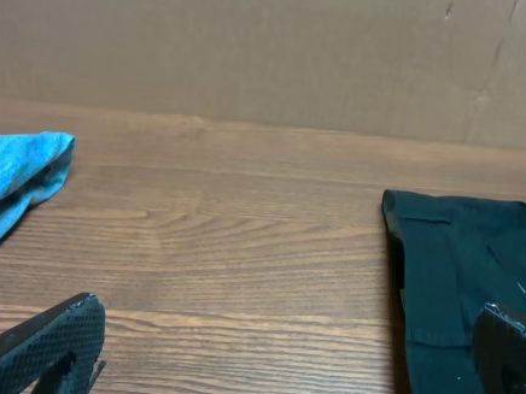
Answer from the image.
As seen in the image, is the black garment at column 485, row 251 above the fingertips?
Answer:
Yes.
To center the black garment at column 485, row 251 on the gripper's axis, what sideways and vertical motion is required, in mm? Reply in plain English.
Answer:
Move the gripper 177 mm right and 145 mm down.
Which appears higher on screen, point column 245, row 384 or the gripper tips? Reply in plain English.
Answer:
In the camera image, the gripper tips appear higher than point column 245, row 384.
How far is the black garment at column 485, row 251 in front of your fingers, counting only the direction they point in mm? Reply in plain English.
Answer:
Something like 221 mm.
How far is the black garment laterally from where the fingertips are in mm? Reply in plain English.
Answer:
From here, 177 mm right.
